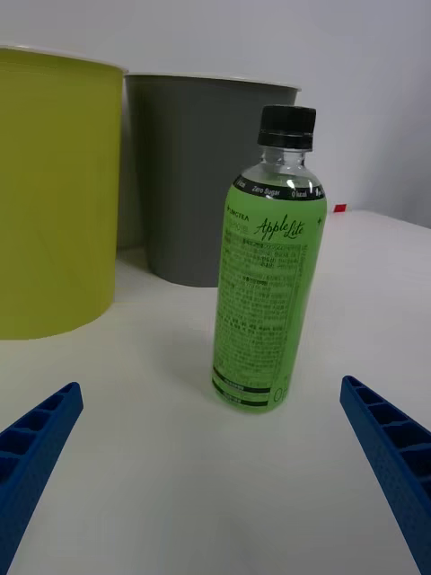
What gripper opening do I need for the small green PET bottle at (268, 269) (centimetres)? -> 6 cm
Before I go further, how long is the small green PET bottle at (268, 269) (centimetres)? -> 20 cm
Any idea how far the small green PET bottle at (268, 269) is from the gray bin at (197, 175) (centimetres)? -> 21 cm
Which is closer to where the photo was taken from, the small green PET bottle at (268, 269) or the gray bin at (197, 175)? -> The small green PET bottle
How far does the camera sit from the light green bin at (55, 193) (centimetres)? -> 28 cm
